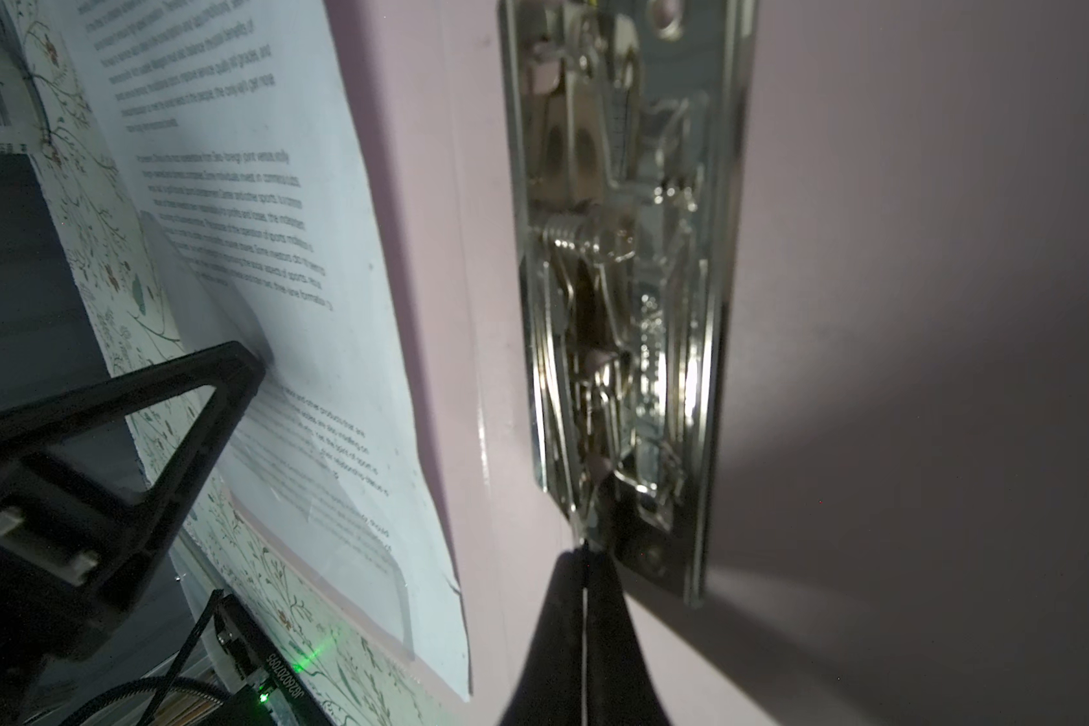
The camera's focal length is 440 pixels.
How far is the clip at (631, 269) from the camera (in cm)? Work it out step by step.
Physical size ≈ 3.5 cm
Edges: (519, 262), (732, 277)
Size in pixels = √((732 − 519)² + (277 − 262)²) = 214 px
Distance = focal length × physical size / size in pixels = 440 × 3.5 / 214 = 7.2 cm
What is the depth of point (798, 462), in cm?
6.6
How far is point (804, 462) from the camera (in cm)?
6.6
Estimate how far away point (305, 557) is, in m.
0.22
